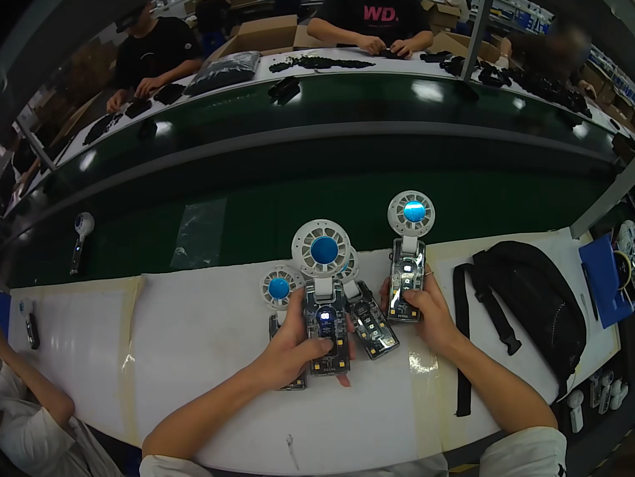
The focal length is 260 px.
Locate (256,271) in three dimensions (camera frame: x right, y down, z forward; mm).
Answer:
(-96, 50, 394)

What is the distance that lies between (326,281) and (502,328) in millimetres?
296

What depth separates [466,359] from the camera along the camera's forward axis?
261mm

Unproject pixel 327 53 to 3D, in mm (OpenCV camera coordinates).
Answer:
(24, -768, 869)

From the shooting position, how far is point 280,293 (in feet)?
1.060

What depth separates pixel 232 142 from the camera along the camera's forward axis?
0.699 meters

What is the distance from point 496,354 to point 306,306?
31.0 cm

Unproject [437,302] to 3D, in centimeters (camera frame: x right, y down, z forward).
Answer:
(14.3, 7.7, 27.8)

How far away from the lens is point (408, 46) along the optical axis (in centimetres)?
80.0

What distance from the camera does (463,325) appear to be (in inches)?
12.90

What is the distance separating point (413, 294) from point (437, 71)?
36.99 inches

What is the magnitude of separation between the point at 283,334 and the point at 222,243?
0.799 ft

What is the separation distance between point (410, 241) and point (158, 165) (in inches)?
28.32

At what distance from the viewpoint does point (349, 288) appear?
1.125 ft

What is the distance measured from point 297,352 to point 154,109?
102.2 cm

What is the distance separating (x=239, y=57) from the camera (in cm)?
79.9

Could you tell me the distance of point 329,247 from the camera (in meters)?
0.256

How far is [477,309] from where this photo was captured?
33.3 centimetres
